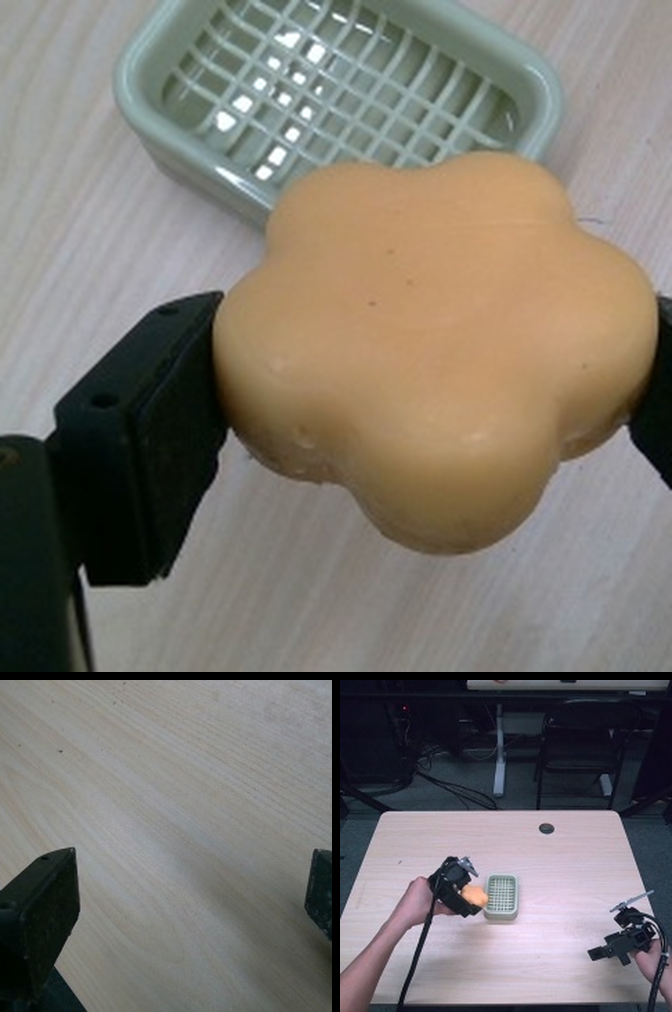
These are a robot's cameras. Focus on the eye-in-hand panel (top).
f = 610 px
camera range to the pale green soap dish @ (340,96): 200 mm
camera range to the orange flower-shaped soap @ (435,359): 75 mm
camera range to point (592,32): 208 mm
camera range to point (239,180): 177 mm
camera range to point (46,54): 223 mm
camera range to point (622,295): 80 mm
